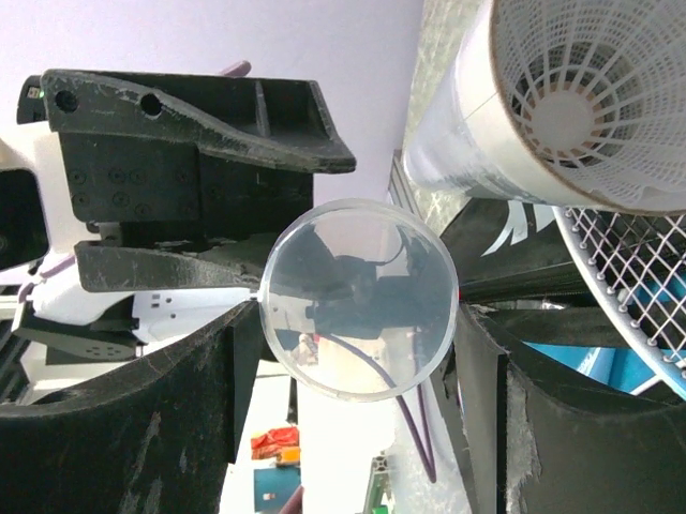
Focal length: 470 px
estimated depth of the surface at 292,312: 6.0 in.
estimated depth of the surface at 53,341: 18.5 in.
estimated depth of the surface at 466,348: 4.7 in.
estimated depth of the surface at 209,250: 7.3 in.
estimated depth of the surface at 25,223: 8.1 in.
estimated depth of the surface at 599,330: 8.2 in.
